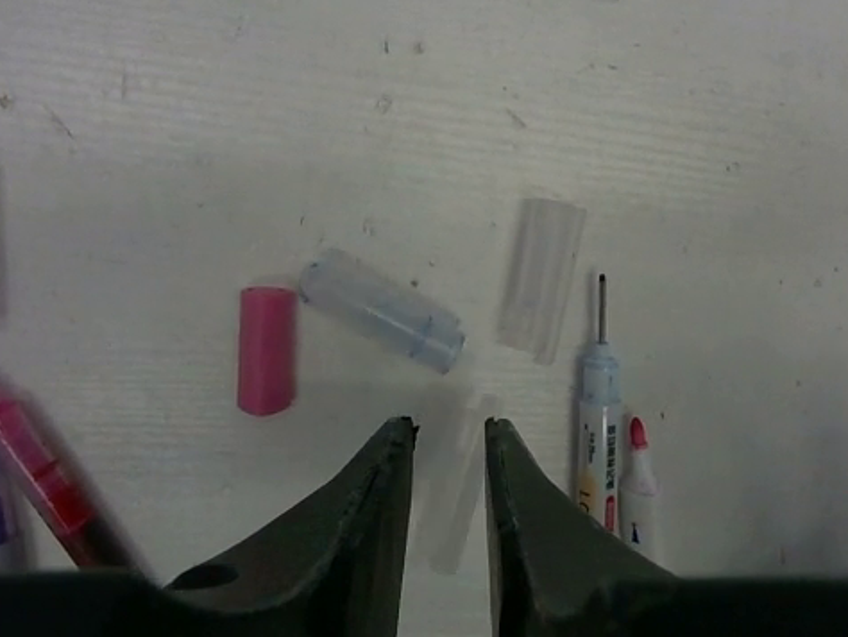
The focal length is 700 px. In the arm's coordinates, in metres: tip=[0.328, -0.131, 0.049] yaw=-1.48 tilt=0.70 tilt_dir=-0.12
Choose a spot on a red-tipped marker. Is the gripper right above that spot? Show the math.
Red-tipped marker: pixel (636, 478)
Spot straight below the gripper: (438, 382)
Error right in the picture: about 0.056 m
Error up in the picture: about -0.030 m
Picture right, in the arm's axes = (cos(yaw), sin(yaw)) = (cos(-1.48), sin(-1.48)) = (0.091, -0.996)
Picture up, in the arm's axes = (-sin(yaw), cos(yaw)) = (0.996, 0.091)
Move = error right * picture right + error up * picture up = 0.056 * (0.091, -0.996) + (-0.030) * (0.996, 0.091) = (-0.025, -0.059) m
Target = tip + move = (0.328, -0.131) + (-0.025, -0.059) = (0.303, -0.190) m
Length of the move = sqrt((-0.025)^2 + (-0.059)^2) = 0.064 m
Lined up (within 0.02 m)? 0.064 >= 0.02, so no
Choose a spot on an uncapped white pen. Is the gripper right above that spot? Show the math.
Uncapped white pen: pixel (594, 416)
Spot straight below the gripper: (438, 382)
Error right in the picture: about 0.041 m
Error up in the picture: about -0.010 m
Picture right, in the arm's axes = (cos(yaw), sin(yaw)) = (cos(-1.48), sin(-1.48)) = (0.091, -0.996)
Picture up, in the arm's axes = (-sin(yaw), cos(yaw)) = (0.996, 0.091)
Move = error right * picture right + error up * picture up = 0.041 * (0.091, -0.996) + (-0.010) * (0.996, 0.091) = (-0.006, -0.042) m
Target = tip + move = (0.328, -0.131) + (-0.006, -0.042) = (0.322, -0.173) m
Length of the move = sqrt((-0.006)^2 + (-0.042)^2) = 0.042 m
Lined up (within 0.02 m)? 0.042 >= 0.02, so no
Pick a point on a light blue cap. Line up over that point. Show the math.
Light blue cap: pixel (381, 310)
Spot straight below the gripper: (438, 382)
Error right in the picture: about -0.014 m
Error up in the picture: about 0.019 m
Picture right, in the arm's axes = (cos(yaw), sin(yaw)) = (cos(-1.48), sin(-1.48)) = (0.091, -0.996)
Picture up, in the arm's axes = (-sin(yaw), cos(yaw)) = (0.996, 0.091)
Move = error right * picture right + error up * picture up = -0.014 * (0.091, -0.996) + 0.019 * (0.996, 0.091) = (0.018, 0.016) m
Target = tip + move = (0.328, -0.131) + (0.018, 0.016) = (0.346, -0.115) m
Length of the move = sqrt(0.018^2 + 0.016^2) = 0.024 m
Already lined up (within 0.02 m)? 0.024 >= 0.02, so no
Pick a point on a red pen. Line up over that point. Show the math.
Red pen: pixel (38, 469)
Spot straight below the gripper: (438, 382)
Error right in the picture: about -0.096 m
Error up in the picture: about -0.016 m
Picture right, in the arm's axes = (cos(yaw), sin(yaw)) = (cos(-1.48), sin(-1.48)) = (0.091, -0.996)
Picture up, in the arm's axes = (-sin(yaw), cos(yaw)) = (0.996, 0.091)
Move = error right * picture right + error up * picture up = -0.096 * (0.091, -0.996) + (-0.016) * (0.996, 0.091) = (-0.025, 0.094) m
Target = tip + move = (0.328, -0.131) + (-0.025, 0.094) = (0.303, -0.037) m
Length of the move = sqrt((-0.025)^2 + 0.094^2) = 0.097 m
Already lined up (within 0.02 m)? 0.097 >= 0.02, so no
